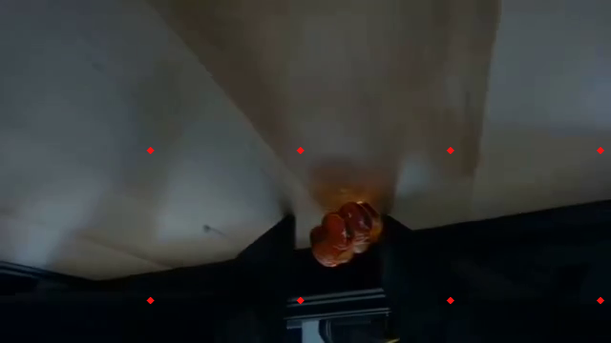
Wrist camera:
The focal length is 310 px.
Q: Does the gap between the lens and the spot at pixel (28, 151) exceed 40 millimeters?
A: Yes
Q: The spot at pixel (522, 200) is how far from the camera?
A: 95 millimeters
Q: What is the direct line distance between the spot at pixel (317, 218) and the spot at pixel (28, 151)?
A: 75 millimeters
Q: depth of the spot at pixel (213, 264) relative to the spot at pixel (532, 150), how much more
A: 77 millimeters
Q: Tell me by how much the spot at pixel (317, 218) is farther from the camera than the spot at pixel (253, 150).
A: 36 millimeters
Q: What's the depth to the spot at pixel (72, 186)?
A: 77 millimeters
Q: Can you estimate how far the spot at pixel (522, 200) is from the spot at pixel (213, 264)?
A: 128 millimeters
